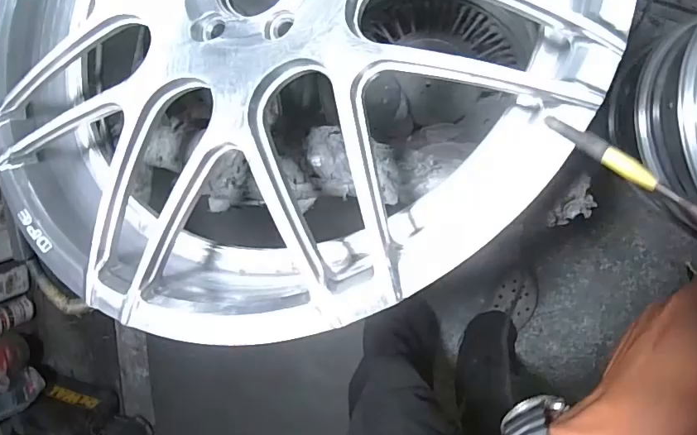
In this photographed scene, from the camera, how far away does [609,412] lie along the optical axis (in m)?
0.212

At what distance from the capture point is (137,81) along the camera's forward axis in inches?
15.34

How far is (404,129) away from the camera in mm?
907

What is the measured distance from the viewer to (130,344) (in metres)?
1.388

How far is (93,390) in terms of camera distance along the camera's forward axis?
4.622 feet

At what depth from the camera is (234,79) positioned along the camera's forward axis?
0.380 m

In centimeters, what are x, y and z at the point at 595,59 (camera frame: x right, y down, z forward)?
(14.6, -10.5, 28.1)

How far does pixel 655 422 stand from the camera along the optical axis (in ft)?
0.645

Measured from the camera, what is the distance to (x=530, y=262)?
107.7cm

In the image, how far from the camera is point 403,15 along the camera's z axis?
0.817 metres

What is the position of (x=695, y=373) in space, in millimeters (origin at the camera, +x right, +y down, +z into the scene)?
(164, 72, 193)
